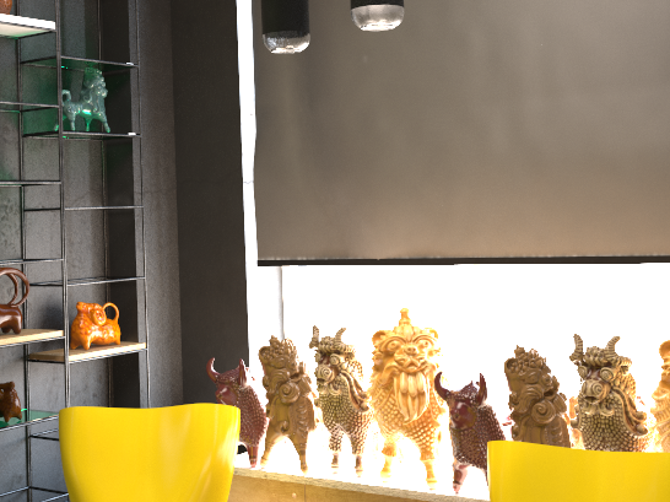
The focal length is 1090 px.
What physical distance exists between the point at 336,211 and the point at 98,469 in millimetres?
1652

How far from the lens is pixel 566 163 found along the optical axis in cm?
427

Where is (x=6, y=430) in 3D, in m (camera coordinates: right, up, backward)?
(-1.34, -0.73, -4.52)

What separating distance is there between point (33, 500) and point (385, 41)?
2.58m

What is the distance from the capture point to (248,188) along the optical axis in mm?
5259

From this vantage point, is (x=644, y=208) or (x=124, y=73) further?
(x=124, y=73)

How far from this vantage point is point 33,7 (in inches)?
195

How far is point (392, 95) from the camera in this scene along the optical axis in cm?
471

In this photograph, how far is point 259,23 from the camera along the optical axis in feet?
16.8

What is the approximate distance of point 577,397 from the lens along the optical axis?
400 centimetres

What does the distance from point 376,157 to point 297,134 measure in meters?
0.47

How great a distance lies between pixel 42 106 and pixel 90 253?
87cm

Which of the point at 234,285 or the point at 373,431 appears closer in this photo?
the point at 373,431

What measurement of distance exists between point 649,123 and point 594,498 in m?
1.66

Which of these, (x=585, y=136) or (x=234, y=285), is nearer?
(x=585, y=136)

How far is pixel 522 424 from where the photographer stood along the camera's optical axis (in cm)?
373

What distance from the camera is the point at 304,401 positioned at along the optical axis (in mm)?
4350

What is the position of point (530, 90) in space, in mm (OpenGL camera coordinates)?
(792, 650, -4354)

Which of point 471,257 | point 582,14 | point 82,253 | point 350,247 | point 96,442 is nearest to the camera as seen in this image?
point 96,442

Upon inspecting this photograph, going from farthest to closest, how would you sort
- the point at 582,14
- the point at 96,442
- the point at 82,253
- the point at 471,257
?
the point at 82,253 > the point at 471,257 > the point at 582,14 > the point at 96,442

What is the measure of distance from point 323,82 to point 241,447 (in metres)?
1.79

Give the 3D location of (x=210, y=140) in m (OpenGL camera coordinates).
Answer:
(-0.62, 0.55, -5.33)

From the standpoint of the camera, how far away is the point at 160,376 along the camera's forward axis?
17.6ft
